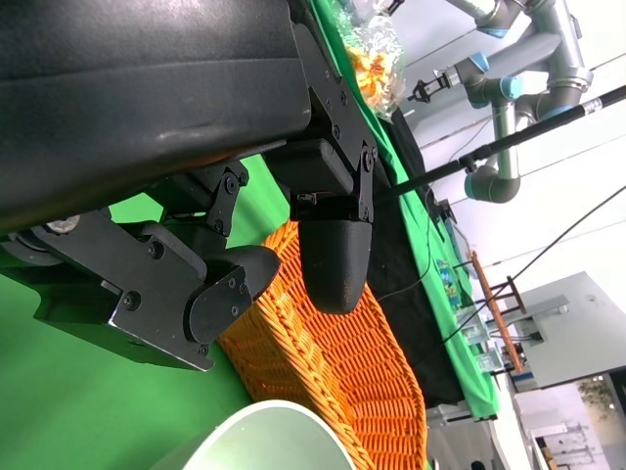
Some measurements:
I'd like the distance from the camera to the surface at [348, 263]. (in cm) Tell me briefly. The surface at [348, 263] sits 15.1 centimetres from the camera.
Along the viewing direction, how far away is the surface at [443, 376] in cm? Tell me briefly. The range from the camera to the surface at [443, 376] is 99.5 centimetres.
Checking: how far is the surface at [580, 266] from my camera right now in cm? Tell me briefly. The distance between the lens and the surface at [580, 266] is 166.5 centimetres.
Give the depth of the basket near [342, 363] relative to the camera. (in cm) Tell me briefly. The camera is separated from the basket near [342, 363] by 45.8 centimetres.
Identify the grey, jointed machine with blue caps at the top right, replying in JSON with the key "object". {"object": "robot arm"}
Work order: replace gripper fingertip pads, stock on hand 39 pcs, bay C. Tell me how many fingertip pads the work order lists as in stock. The work order lists 39 pcs in stock.
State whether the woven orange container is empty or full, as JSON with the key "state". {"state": "empty"}
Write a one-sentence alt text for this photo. A black robot gripper hovers over a green surface beside an orange wicker container, with robot arms in the background of a lab.
